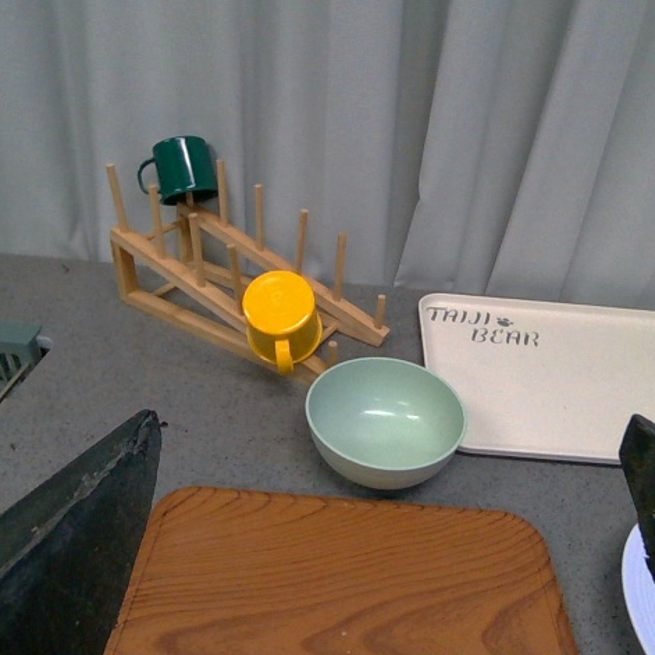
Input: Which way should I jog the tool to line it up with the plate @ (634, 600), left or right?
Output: right
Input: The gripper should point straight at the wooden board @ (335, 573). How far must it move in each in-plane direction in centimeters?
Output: 0.9 to the left / 27.5 down
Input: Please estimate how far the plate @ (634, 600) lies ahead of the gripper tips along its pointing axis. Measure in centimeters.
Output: 14.8
